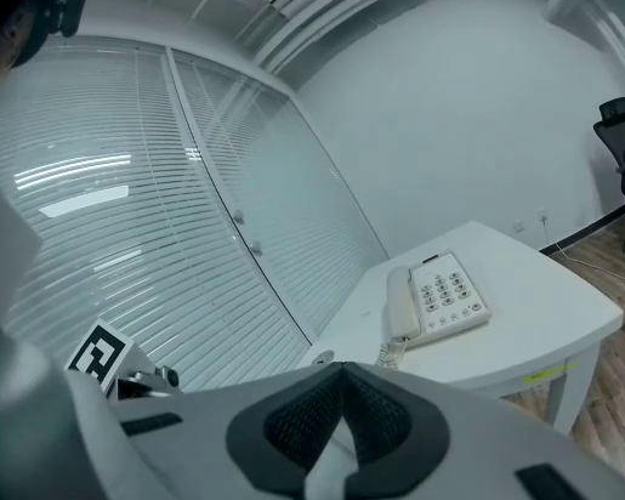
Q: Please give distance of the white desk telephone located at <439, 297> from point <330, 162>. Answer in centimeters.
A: 140cm
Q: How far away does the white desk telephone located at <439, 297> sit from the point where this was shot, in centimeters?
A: 26cm
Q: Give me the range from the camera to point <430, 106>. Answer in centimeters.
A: 102cm
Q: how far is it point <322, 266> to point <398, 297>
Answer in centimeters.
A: 47cm
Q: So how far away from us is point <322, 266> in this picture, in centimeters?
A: 75cm
